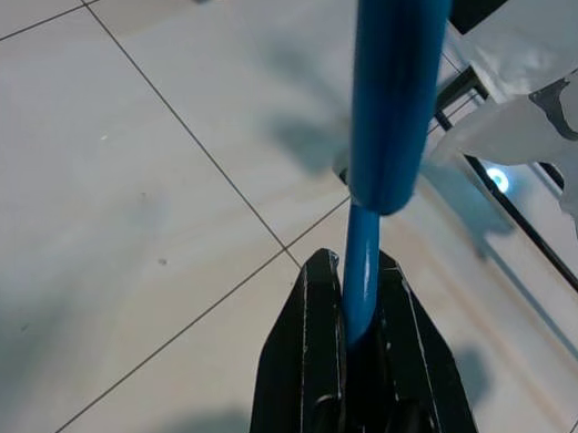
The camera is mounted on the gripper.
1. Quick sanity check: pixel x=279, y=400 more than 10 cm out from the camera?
No
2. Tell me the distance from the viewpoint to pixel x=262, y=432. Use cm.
6.4 cm from the camera.
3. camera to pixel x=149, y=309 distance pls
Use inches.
Roughly 27.1 in from the viewpoint.
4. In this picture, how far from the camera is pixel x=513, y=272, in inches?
33.0 in.
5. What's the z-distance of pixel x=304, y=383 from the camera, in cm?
Maybe 6.7 cm.
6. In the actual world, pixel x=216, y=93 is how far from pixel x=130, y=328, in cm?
About 42.0 cm, straight-line.
